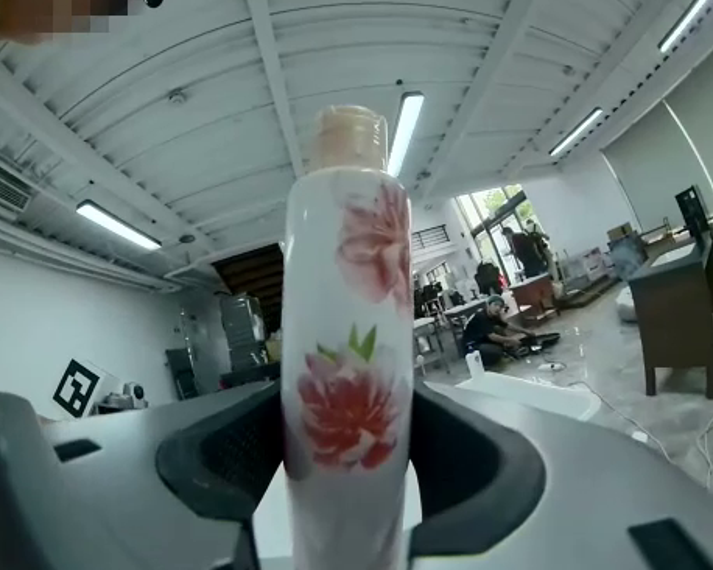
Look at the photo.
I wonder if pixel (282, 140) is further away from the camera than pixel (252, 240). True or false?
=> False
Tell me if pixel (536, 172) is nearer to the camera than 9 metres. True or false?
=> True
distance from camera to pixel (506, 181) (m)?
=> 3.92 metres
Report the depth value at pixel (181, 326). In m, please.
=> 4.14 metres
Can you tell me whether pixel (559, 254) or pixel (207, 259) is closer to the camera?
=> Pixel (207, 259)
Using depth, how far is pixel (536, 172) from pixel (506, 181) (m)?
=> 0.95 metres
